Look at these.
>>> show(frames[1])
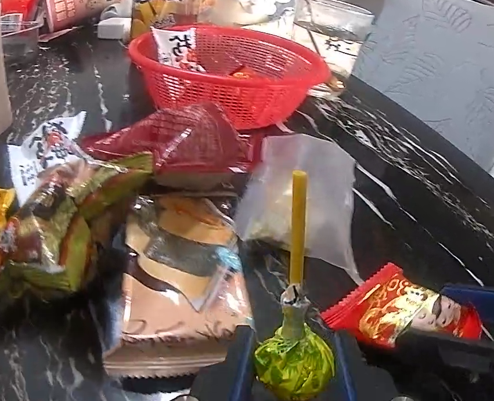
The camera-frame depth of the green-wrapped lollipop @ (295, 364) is 4 inches.
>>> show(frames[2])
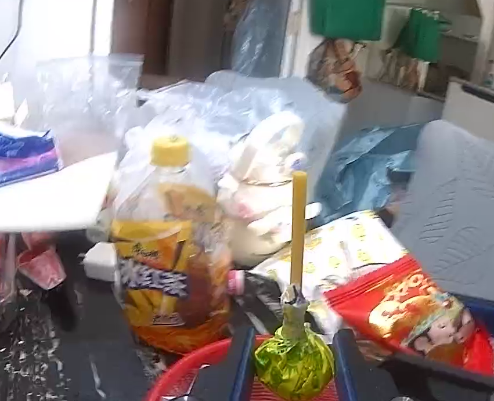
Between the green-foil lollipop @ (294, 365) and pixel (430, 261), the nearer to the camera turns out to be the green-foil lollipop @ (294, 365).
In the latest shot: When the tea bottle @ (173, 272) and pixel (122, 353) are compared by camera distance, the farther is pixel (122, 353).
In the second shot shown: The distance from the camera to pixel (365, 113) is 81 inches.
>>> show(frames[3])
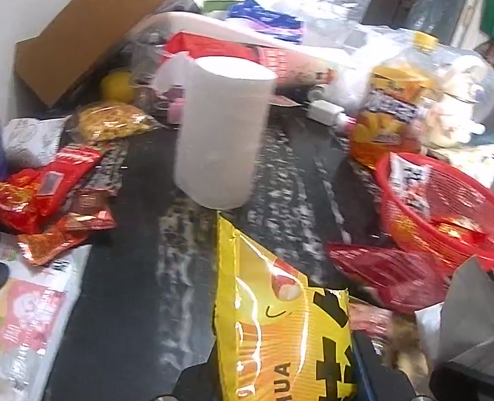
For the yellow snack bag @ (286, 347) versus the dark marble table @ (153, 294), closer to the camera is the yellow snack bag.
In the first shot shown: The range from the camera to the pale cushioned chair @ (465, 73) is 22 inches.
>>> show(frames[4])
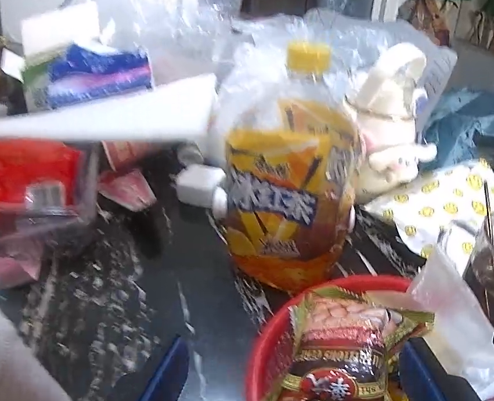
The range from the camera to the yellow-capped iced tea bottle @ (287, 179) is 9 inches.
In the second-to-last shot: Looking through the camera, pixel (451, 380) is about 4 inches away.
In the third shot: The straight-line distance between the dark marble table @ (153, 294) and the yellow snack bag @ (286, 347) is 7 inches.
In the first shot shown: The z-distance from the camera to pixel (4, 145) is 10 inches.
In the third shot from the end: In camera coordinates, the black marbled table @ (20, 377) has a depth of 10 inches.
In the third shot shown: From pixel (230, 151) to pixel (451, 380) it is 10 inches.
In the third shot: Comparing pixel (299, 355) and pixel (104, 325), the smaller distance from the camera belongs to pixel (299, 355).
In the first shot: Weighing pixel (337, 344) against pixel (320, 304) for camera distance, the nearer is pixel (337, 344).
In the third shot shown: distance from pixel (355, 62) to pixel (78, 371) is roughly 23 inches
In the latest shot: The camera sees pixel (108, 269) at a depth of 13 inches.
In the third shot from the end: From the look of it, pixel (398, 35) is 82 inches from the camera.
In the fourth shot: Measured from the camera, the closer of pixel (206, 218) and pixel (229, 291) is pixel (229, 291).
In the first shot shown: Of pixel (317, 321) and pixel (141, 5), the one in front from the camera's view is pixel (317, 321).
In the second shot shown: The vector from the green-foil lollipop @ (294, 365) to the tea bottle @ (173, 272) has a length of 7 inches.
